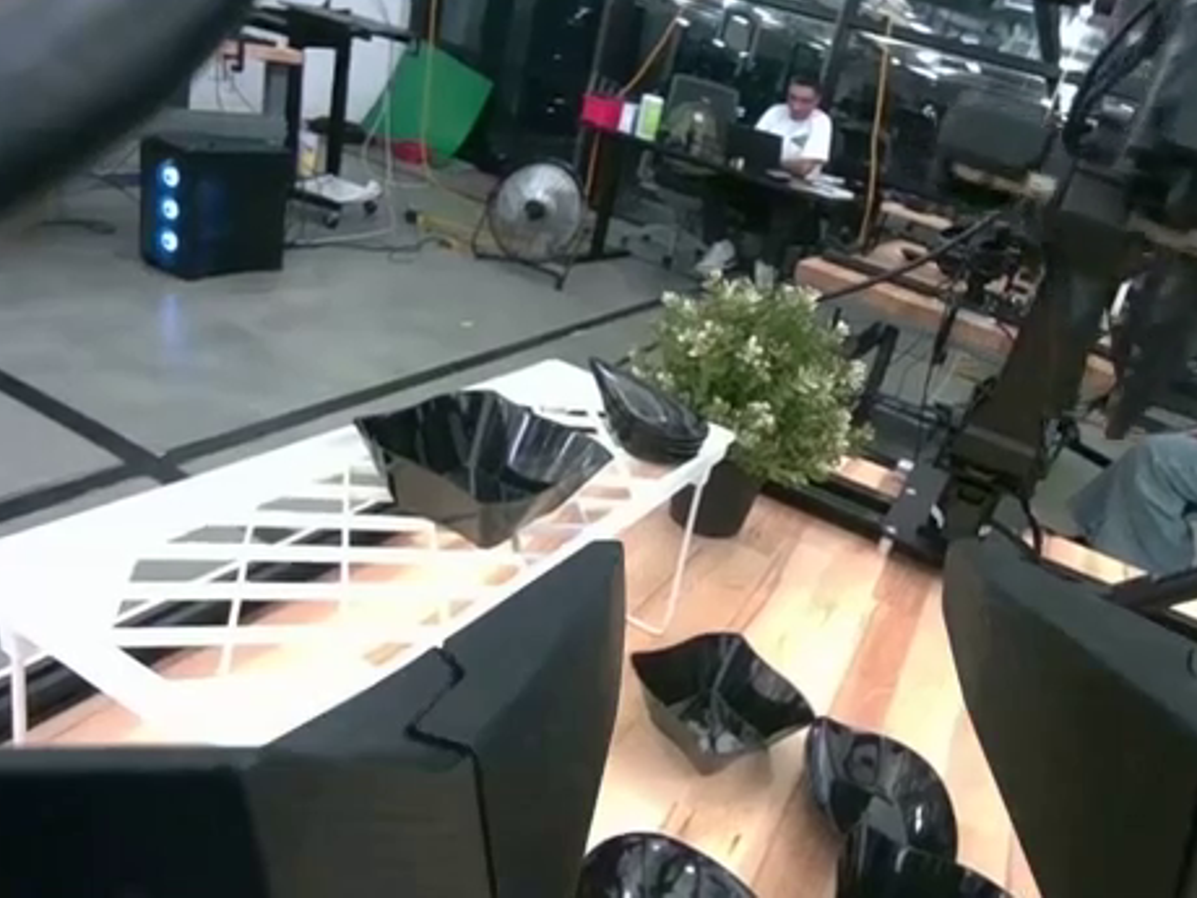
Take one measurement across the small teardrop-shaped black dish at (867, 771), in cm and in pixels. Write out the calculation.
Real span ≈ 8.2 cm
Opposite edges: (806, 767), (953, 813)
Span in pixels = sqrt((953 - 806)^2 + (813 - 767)^2) = 154 px
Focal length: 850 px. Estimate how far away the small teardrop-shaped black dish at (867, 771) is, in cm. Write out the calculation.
Depth = focal length * real span / span in pixels = 850 * 8.2 / 154 = 45.3 cm
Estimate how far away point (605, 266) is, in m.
4.790
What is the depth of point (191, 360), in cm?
254.8
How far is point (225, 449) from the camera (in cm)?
216.7
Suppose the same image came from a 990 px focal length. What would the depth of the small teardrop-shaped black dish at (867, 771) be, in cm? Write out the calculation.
Depth = focal length * real span / span in pixels = 990 * 8.2 / 154 = 52.7 cm
